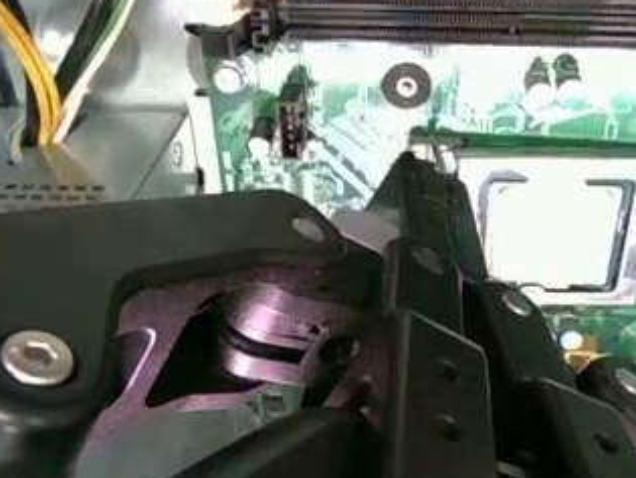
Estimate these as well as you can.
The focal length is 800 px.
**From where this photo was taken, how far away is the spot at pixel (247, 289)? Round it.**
11 cm

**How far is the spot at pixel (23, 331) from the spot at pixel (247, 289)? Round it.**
4 cm

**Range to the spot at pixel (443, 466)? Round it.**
8 cm

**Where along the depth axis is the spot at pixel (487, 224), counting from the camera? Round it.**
21 cm

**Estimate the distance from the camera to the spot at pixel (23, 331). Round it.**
7 cm

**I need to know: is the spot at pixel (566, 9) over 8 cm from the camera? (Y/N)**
Y

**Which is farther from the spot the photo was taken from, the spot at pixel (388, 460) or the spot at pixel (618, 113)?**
The spot at pixel (618, 113)

